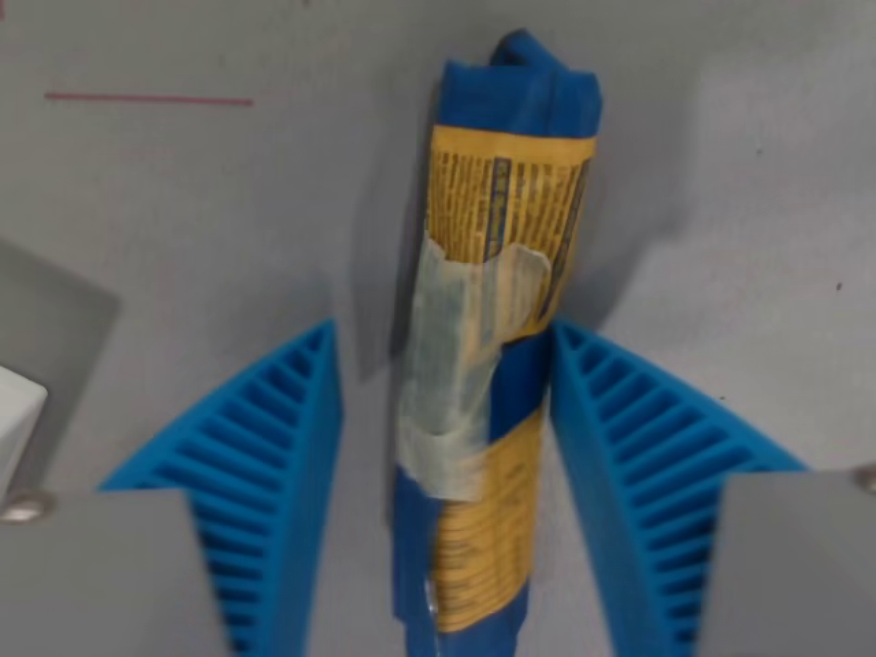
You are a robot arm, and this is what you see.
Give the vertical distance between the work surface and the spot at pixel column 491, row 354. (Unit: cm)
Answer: 3.1 cm.
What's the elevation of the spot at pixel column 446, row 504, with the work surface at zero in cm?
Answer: 3.4 cm.
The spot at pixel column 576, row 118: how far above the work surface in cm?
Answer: 3.4 cm.
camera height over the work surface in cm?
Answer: 18.7 cm.
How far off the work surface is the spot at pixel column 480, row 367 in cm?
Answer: 3.2 cm.
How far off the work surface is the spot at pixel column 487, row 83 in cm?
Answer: 2.9 cm.
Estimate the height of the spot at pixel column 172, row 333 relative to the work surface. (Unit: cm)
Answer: 0.0 cm.
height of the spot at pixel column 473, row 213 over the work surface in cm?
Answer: 3.2 cm.
